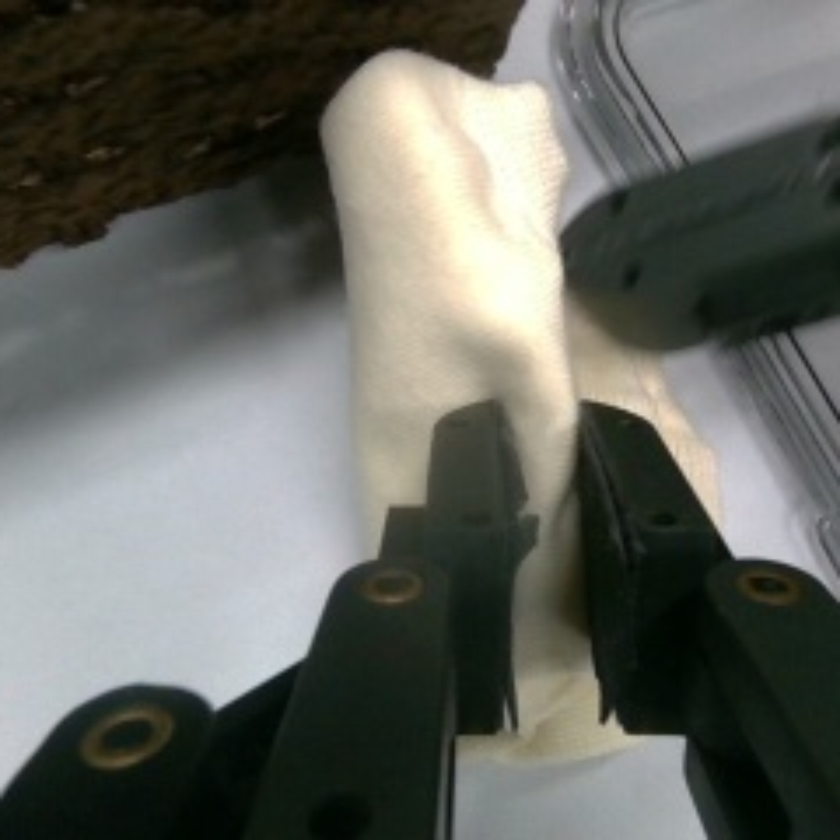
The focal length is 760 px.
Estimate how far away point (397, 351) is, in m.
0.090
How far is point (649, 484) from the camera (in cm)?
7.9
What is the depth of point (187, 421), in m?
0.125
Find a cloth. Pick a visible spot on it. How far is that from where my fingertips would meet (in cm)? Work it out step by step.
Where the fingertips would meet: pixel (531, 470), depth ≈ 11.4 cm
Cloth: pixel (474, 334), depth ≈ 8.6 cm
Ahead = object depth − fingertip depth = 8.6 − 11.4 = -2.8 cm
Right of the fingertips ≈ -0.9 cm
Down from the fingertips ≈ -1.7 cm
Distance = √(ahead² + right² + down²) = √((-2.8)² + (-0.9)² + (-1.7)²) = 3.4 cm
